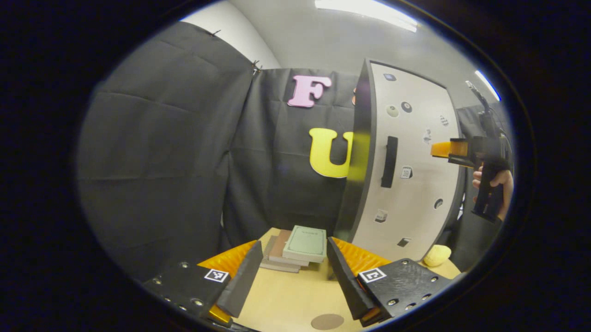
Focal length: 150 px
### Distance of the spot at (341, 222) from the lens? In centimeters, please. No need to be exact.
57 centimeters

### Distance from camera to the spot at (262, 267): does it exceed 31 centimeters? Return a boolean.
true

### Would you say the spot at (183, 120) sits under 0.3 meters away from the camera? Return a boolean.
false

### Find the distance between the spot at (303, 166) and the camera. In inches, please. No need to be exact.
36 inches

